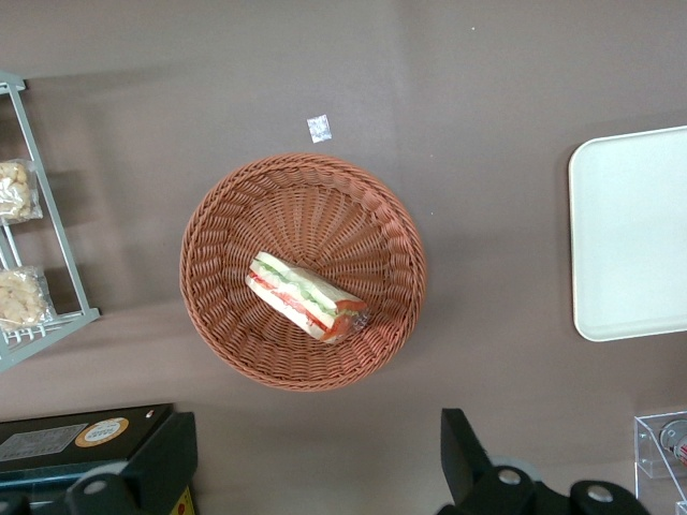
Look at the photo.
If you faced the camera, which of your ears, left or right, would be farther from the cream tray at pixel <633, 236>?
Right
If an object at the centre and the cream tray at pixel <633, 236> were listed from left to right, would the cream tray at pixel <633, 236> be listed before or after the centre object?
After
